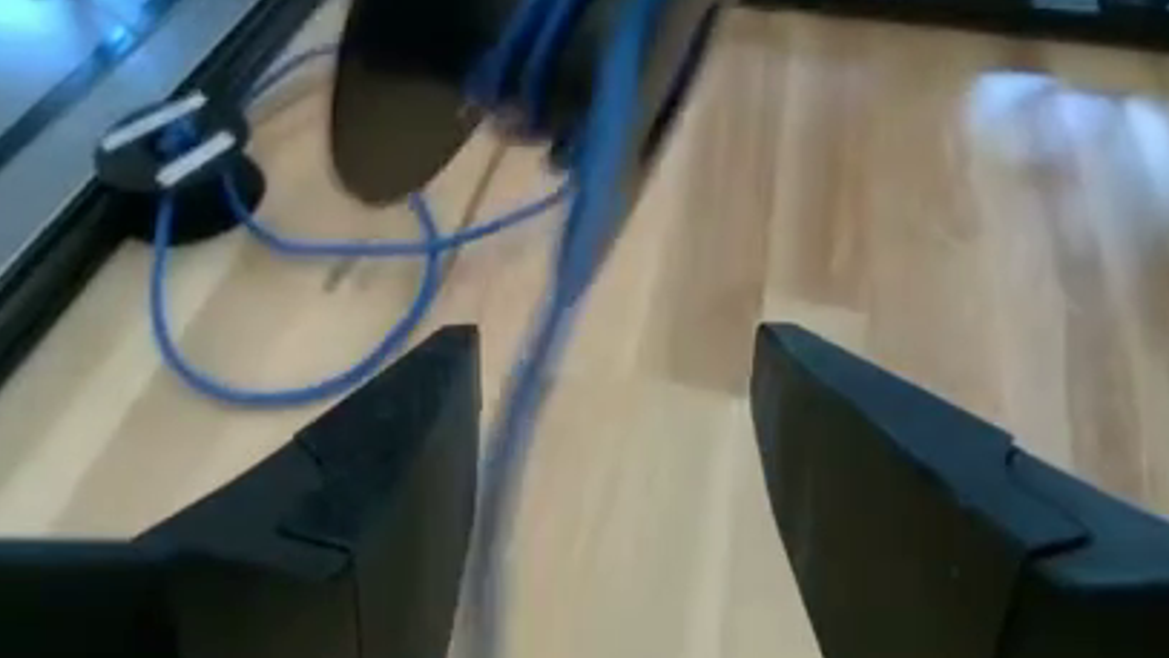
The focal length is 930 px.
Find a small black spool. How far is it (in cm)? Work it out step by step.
Location: (133, 159)
Opposite edges: (113, 196), (246, 149)
Size in pixels = sqrt((246 - 113)**2 + (196 - 149)**2) = 141 px
Real size ~ 5.9 cm
Distance from the camera = focal length * real size / size in pixels = 930 * 5.9 / 141 = 38.9 cm
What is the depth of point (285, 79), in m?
0.510
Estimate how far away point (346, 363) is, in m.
0.360
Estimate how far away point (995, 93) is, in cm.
47.4
